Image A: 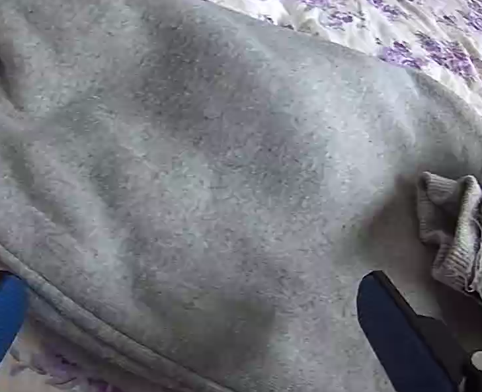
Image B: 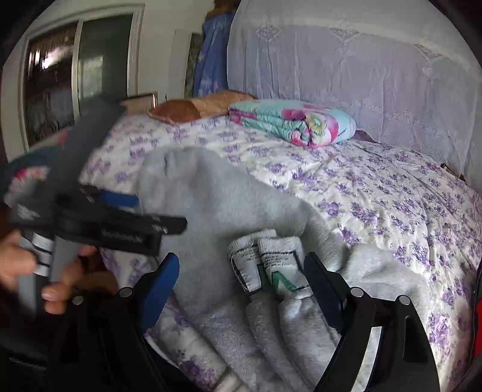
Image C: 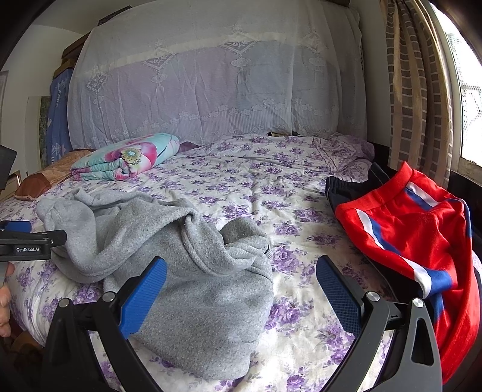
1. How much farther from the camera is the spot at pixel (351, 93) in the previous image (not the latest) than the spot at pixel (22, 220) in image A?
21.8 in.
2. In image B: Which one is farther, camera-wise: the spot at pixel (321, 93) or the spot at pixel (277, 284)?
The spot at pixel (321, 93).
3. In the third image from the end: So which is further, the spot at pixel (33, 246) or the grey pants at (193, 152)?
The grey pants at (193, 152).
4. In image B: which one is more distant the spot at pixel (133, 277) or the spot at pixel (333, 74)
The spot at pixel (333, 74).
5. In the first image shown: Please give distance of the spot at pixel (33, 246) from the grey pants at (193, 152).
About 2.8 in.
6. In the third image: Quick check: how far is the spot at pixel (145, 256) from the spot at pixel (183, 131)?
About 35.8 in.
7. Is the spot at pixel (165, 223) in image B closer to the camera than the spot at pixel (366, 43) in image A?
Yes.
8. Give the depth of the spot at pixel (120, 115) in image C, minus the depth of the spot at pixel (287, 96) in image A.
26.9 in.
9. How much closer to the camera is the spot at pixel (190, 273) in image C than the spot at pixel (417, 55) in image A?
6.8 in.
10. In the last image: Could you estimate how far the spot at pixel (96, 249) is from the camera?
About 7.5 in.
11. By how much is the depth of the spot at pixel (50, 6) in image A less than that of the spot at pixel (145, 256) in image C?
1.1 in.
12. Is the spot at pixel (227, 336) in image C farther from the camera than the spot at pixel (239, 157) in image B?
No.
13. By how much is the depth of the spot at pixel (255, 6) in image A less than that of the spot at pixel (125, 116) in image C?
22.4 in.
